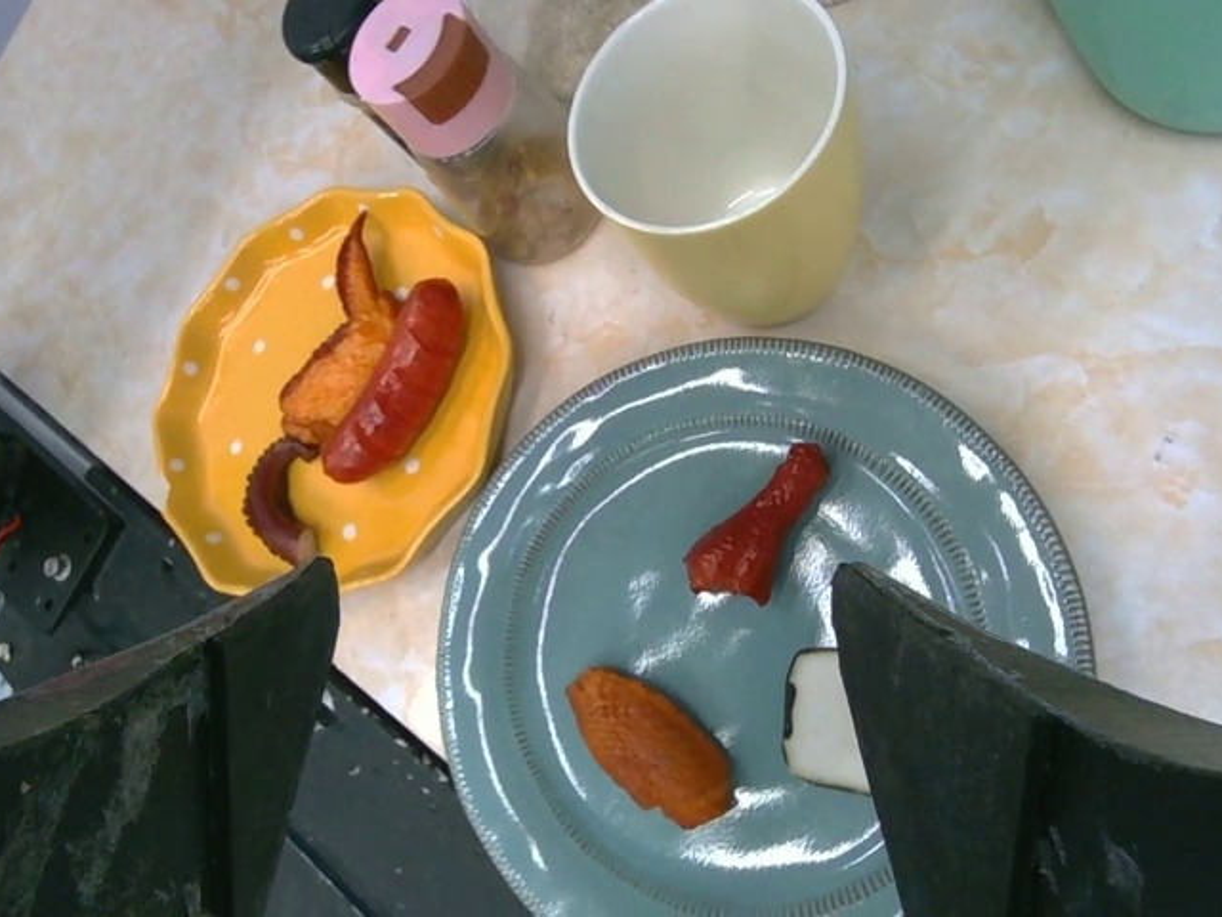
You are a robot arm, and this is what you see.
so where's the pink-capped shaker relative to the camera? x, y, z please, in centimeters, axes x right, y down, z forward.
(-5.4, -12.4, 26.6)

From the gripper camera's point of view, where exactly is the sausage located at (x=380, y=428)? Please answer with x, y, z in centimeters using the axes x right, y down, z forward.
(-9.1, -1.4, 33.7)

